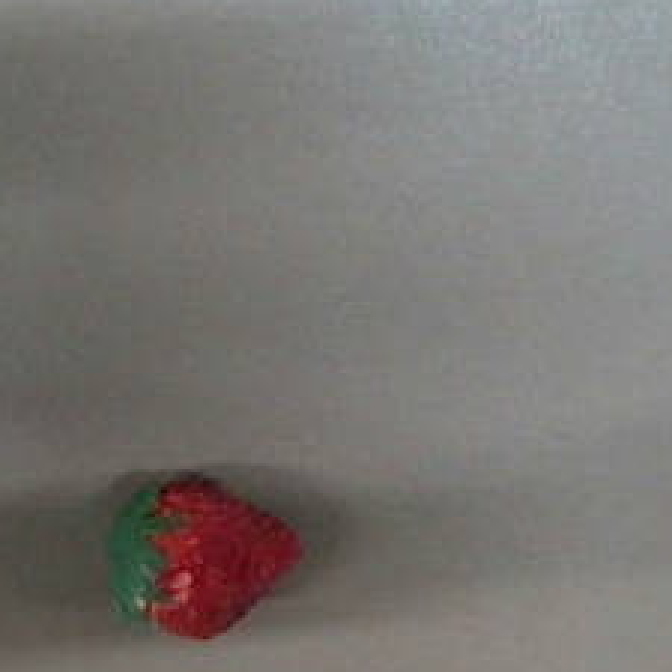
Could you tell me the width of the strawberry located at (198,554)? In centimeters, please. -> 3.3cm
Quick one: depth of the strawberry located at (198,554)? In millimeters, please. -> 226mm
